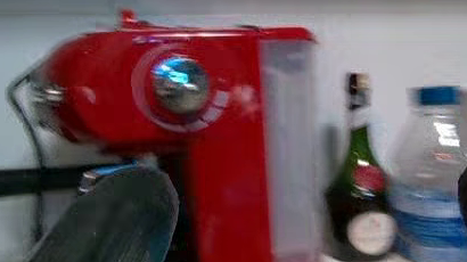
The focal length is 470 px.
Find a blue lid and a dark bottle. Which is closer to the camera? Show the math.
Blue lid: pixel (428, 95), depth: about 29.9 cm
Dark bottle: pixel (362, 223), depth: about 56.0 cm
Depths: 29.9 < 56.0
Closer: blue lid
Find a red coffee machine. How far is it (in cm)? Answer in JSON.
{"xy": [215, 101], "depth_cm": 39.9}
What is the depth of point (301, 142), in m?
0.43
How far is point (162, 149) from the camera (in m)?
0.41
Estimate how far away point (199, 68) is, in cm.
39.2
